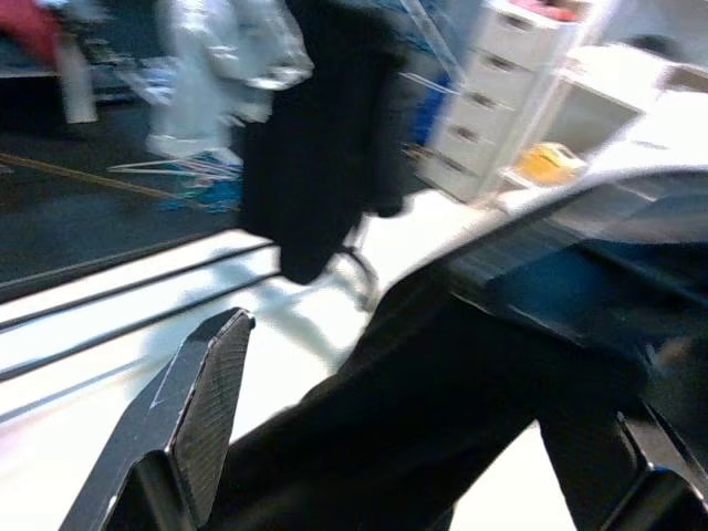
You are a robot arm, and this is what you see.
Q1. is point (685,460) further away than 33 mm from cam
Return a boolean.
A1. true

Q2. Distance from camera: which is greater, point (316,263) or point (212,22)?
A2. point (316,263)

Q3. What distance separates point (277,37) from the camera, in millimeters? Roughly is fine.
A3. about 598 mm

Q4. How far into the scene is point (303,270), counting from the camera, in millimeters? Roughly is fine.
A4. about 972 mm

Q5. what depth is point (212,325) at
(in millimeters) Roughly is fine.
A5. about 98 mm

